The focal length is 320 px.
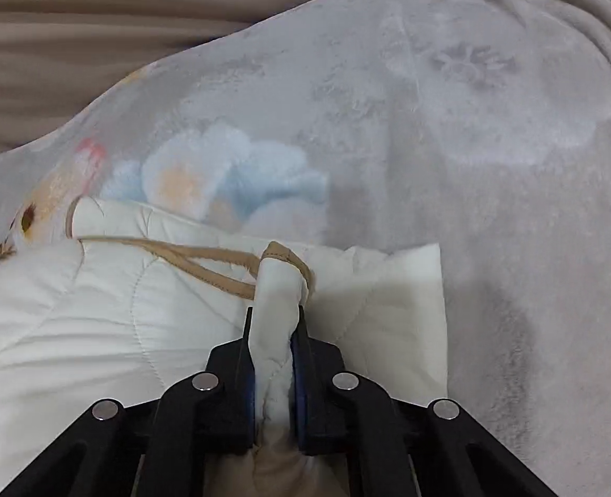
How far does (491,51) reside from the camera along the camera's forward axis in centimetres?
17.4

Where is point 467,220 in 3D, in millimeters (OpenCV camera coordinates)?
(72, -12, 131)

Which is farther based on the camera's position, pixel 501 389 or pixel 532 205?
pixel 532 205

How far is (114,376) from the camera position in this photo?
4.96 inches

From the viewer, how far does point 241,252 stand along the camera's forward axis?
15.2 cm

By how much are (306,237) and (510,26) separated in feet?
0.780

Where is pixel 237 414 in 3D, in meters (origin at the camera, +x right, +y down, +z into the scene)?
(-0.015, 0.038, 0.067)

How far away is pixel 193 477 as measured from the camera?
0.046 m

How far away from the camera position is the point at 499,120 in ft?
0.495

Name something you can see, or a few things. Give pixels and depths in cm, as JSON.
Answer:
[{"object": "flowered blanket", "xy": [487, 149], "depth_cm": 14.5}, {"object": "garment", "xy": [66, 333], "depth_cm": 13.8}]

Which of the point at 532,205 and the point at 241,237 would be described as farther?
the point at 241,237

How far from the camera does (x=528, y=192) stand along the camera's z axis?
0.419 feet

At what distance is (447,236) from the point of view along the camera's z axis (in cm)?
13.1

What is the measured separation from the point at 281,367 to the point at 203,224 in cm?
11.1

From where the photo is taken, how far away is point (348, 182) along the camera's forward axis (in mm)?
161

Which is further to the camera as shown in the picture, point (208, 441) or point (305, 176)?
point (305, 176)

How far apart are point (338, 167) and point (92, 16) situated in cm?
35.2

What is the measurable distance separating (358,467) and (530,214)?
0.423 ft
